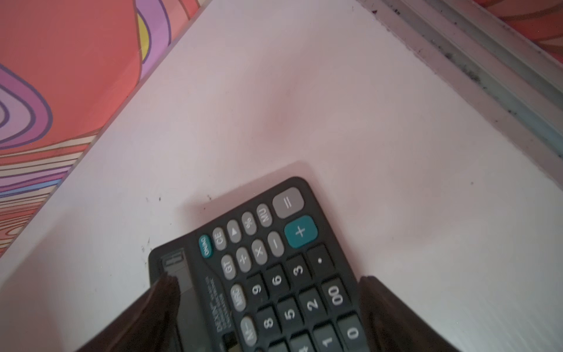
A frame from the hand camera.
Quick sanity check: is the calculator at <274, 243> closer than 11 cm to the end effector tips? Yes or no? yes
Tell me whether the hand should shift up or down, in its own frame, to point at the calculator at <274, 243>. down
